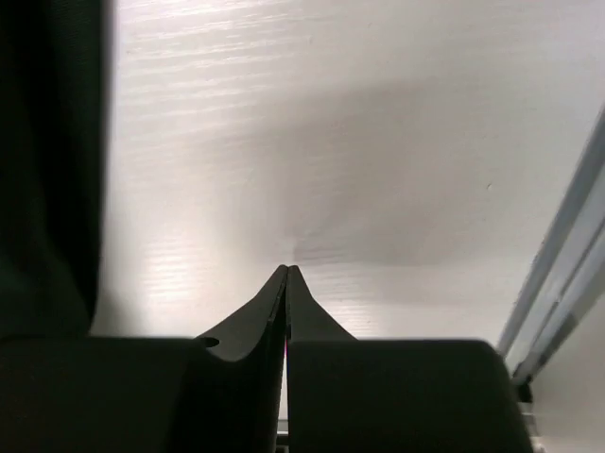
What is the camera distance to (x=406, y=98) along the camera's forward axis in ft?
0.334

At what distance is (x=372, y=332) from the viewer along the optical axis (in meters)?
0.203

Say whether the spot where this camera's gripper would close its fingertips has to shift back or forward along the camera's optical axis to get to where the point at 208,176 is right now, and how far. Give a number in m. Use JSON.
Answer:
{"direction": "back", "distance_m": 0.024}

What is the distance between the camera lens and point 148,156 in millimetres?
121

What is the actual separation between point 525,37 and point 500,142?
30mm

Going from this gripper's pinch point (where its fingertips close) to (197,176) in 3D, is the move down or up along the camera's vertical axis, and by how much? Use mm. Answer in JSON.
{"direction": "up", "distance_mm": 36}

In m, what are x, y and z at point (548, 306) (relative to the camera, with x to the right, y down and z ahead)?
(0.124, 0.037, 0.184)

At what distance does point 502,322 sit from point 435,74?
0.477 ft

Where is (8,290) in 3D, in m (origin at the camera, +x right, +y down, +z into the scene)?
(-0.110, 0.022, 0.137)

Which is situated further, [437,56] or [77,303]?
[77,303]

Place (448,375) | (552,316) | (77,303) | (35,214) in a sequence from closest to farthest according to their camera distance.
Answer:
1. (448,375)
2. (35,214)
3. (77,303)
4. (552,316)

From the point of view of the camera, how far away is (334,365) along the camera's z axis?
3.2cm

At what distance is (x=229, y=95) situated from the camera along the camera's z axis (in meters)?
0.104

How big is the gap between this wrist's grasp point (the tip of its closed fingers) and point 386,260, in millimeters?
42

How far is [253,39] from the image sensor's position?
9.2cm

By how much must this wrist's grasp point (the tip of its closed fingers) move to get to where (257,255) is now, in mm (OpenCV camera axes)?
(-13, -7, 7)

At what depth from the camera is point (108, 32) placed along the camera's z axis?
0.092m

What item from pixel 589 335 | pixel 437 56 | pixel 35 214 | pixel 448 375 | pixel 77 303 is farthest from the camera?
pixel 589 335

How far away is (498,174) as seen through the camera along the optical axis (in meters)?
0.119

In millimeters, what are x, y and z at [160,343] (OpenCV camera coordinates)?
(-13, 10, 33)

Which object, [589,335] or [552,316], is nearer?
[552,316]

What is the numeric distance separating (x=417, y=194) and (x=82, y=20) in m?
0.108

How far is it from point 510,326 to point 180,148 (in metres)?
0.183

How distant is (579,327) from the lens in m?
0.223

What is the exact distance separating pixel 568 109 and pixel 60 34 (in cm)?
13.6

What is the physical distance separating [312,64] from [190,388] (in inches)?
3.38

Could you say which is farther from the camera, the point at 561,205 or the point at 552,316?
the point at 552,316
